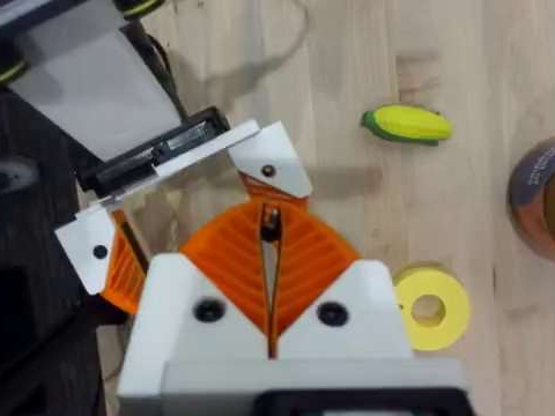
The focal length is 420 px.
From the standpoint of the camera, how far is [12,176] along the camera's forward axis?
47.79 inches

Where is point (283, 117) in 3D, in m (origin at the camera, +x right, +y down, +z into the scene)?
(0.007, -0.099, 0.459)

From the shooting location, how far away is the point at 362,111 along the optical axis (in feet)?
1.513

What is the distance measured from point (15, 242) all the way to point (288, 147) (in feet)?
4.314

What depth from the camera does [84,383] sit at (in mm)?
1358

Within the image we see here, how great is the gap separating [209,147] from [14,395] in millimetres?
227

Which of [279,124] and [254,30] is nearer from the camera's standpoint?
[279,124]

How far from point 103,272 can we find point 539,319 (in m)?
0.461

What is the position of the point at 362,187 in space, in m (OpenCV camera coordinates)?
(0.093, -0.022, 0.468)

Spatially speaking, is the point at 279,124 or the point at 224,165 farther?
the point at 224,165

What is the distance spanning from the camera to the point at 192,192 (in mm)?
464

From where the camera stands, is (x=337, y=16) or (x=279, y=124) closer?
(x=279, y=124)

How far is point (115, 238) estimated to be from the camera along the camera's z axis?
294 mm

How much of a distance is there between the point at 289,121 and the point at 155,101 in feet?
0.771

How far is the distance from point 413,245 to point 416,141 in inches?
4.49

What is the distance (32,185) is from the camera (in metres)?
1.279

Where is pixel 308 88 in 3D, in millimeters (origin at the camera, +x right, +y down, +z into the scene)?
(33, -129, 457)

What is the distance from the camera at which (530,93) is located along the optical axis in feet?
1.519

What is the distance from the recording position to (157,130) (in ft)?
0.859

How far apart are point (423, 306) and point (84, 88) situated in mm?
410

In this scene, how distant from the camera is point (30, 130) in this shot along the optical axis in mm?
1279
